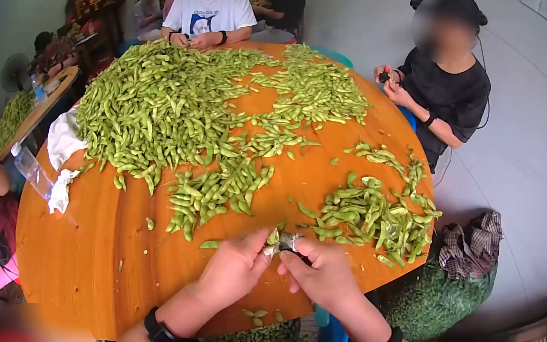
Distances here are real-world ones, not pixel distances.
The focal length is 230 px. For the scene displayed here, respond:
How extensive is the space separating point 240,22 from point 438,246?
1361 millimetres

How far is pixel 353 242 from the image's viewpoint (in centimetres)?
36.1

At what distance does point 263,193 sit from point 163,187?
203mm

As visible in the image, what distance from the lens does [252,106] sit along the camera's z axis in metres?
0.615

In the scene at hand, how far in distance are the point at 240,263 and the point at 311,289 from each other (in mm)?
89

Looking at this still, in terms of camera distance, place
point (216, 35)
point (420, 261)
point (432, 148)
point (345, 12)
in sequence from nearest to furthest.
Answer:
point (420, 261)
point (432, 148)
point (216, 35)
point (345, 12)

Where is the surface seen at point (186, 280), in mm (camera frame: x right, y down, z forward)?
(-139, 170, 309)

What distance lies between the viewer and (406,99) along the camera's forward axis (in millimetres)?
686

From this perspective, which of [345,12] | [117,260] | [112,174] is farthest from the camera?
[345,12]

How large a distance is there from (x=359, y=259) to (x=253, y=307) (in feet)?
0.633

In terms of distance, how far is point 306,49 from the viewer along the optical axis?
34.96 inches

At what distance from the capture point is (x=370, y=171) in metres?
0.469

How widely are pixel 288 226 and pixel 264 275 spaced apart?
0.098 meters

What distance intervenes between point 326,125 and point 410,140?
0.265m

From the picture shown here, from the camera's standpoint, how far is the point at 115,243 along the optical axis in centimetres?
33.0

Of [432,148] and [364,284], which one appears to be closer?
[364,284]

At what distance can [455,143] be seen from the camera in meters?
0.655

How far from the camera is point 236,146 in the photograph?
1.612ft

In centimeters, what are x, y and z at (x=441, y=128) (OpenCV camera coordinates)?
(61.4, -17.0, 65.9)

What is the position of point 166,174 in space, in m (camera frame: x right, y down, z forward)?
(-0.224, 0.005, 0.439)

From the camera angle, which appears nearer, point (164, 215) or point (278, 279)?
point (278, 279)

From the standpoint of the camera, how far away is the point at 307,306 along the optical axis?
0.295 metres
